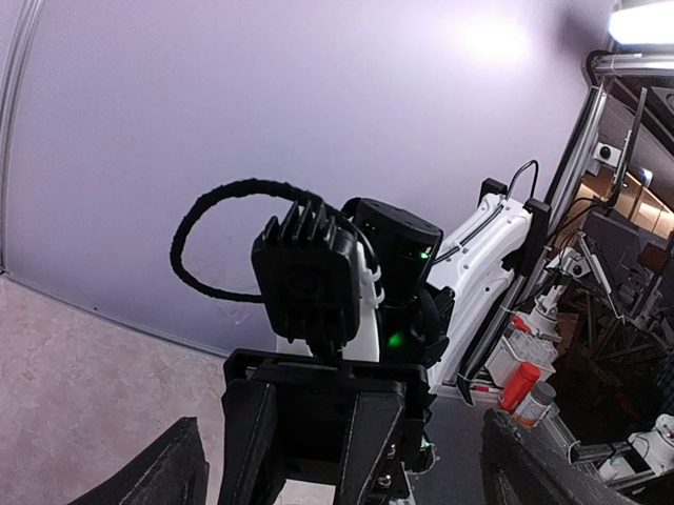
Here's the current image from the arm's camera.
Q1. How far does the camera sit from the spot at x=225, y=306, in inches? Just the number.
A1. 25.3

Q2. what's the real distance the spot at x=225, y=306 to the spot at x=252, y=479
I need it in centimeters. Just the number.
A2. 54.8

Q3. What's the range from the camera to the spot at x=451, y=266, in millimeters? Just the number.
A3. 332

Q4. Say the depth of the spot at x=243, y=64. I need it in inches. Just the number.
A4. 19.6

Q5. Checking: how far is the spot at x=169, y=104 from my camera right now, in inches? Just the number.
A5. 19.9

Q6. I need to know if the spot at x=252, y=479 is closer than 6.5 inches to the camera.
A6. Yes.

